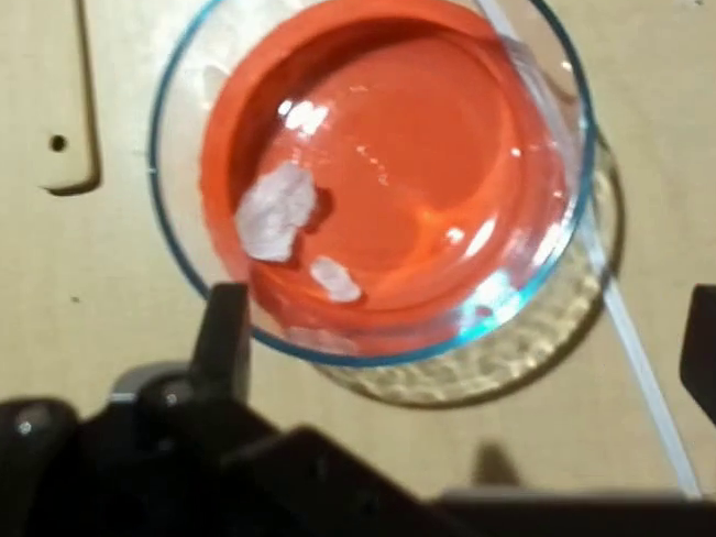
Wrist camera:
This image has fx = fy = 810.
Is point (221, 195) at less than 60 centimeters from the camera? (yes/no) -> Yes.
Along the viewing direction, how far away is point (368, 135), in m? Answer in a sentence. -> Point (368, 135) is at a depth of 0.339 meters.
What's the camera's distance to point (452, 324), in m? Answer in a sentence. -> Along the camera's viewing axis, point (452, 324) is 0.322 meters out.
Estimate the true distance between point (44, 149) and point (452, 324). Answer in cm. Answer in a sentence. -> Taking depth into account, point (44, 149) and point (452, 324) are 20.1 centimeters apart.
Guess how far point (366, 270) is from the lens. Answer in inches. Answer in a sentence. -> Measured from the camera, point (366, 270) is 13.2 inches away.
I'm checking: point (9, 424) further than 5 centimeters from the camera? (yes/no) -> Yes.
